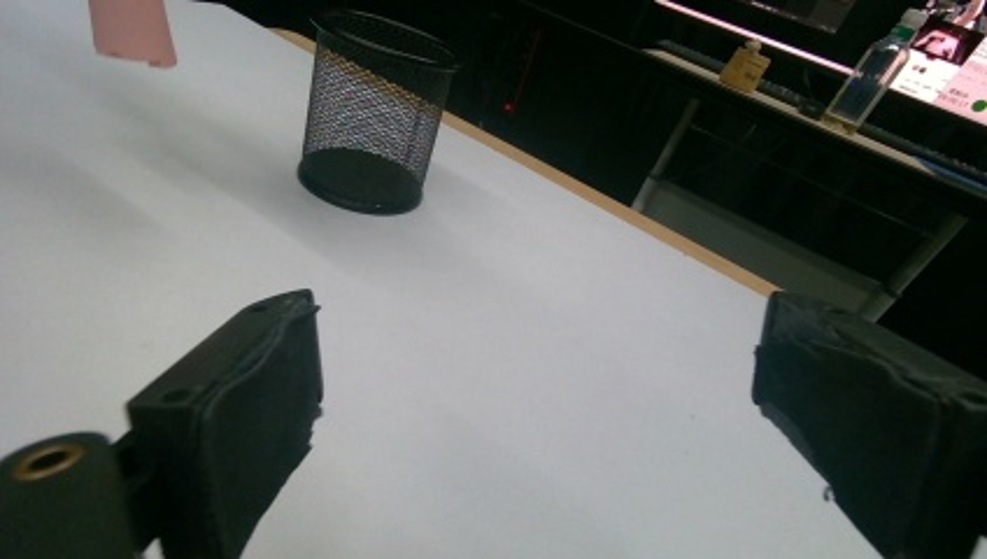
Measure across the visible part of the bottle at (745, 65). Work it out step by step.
Physical span ≈ 8.4 cm
Endpoints: (731, 56), (762, 76)
Span in pixels = √((762 - 731)² + (76 - 56)²) = 37 px
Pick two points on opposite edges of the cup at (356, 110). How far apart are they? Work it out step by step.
Physical span ≈ 7.5 cm
Endpoints: (311, 98), (437, 132)
Span in pixels = √((437 - 311)² + (132 - 98)²) = 131 px
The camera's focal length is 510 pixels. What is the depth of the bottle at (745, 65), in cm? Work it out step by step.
Depth = focal length × physical span / span in pixels = 510 × 8.4 / 37 = 115.8 cm
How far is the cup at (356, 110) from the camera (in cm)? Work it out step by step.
Depth = focal length × physical span / span in pixels = 510 × 7.5 / 131 = 29.2 cm
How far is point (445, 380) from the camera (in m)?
0.222
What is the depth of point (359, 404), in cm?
19.7
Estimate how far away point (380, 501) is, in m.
0.167
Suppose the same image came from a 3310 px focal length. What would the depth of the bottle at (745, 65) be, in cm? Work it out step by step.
Depth = focal length × physical span / span in pixels = 3310 × 8.4 / 37 = 751.5 cm
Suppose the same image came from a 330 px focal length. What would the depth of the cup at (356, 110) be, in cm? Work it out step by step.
Depth = focal length × physical span / span in pixels = 330 × 7.5 / 131 = 18.9 cm
